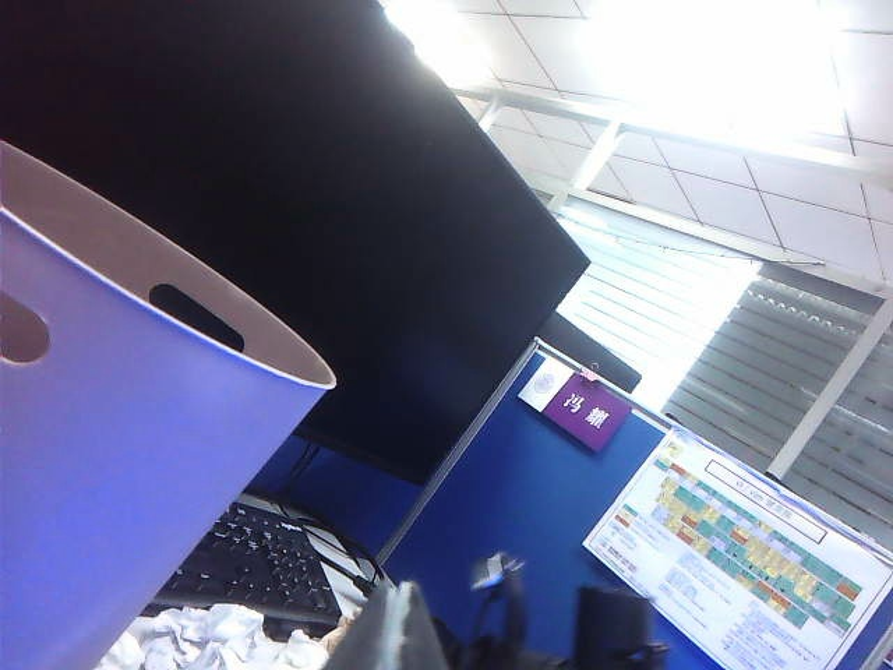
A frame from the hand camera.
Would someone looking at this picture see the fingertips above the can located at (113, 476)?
No

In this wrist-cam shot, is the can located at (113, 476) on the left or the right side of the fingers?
Left

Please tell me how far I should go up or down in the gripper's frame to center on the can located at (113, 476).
71 millimeters down

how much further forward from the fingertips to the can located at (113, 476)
105 millimeters

